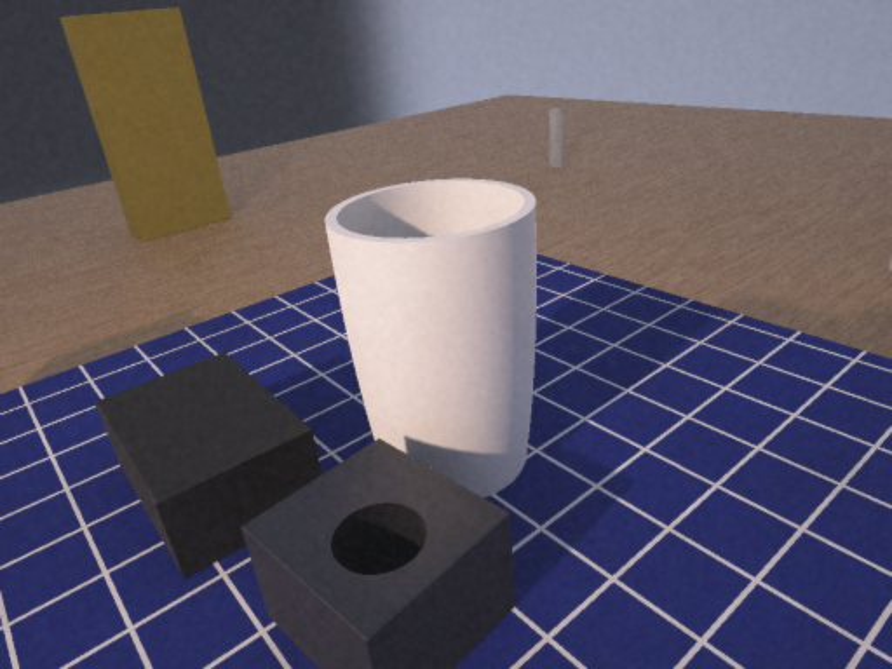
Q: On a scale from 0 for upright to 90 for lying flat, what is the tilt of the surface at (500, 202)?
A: 0 degrees.
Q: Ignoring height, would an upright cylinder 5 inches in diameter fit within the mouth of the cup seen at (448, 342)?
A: No.
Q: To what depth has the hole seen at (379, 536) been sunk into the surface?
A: 1 inch.
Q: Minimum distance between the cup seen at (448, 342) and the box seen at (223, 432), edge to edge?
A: 1 inch.
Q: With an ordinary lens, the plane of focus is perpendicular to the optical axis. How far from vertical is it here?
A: 28 degrees.
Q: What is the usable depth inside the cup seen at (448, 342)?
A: 5 inches.
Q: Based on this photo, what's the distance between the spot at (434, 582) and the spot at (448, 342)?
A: 3 inches.
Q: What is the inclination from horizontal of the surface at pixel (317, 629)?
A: 90 degrees.
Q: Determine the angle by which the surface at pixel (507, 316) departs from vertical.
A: 2 degrees.
